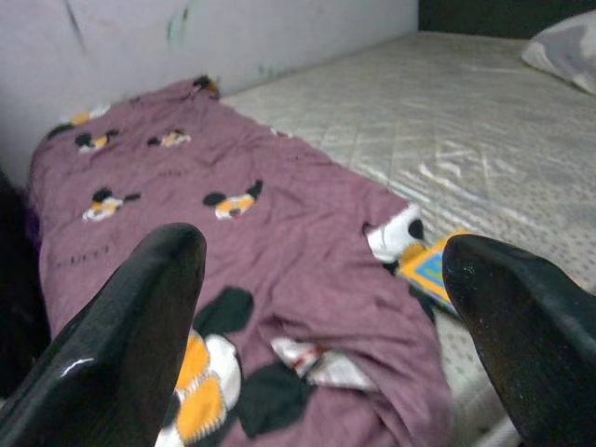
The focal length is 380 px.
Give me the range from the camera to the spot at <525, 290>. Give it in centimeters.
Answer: approximately 6.9 cm
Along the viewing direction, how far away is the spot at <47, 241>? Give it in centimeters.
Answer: approximately 79.9 cm
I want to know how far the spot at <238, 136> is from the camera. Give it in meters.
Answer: approximately 1.045 m
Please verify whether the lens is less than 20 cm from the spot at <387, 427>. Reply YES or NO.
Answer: NO
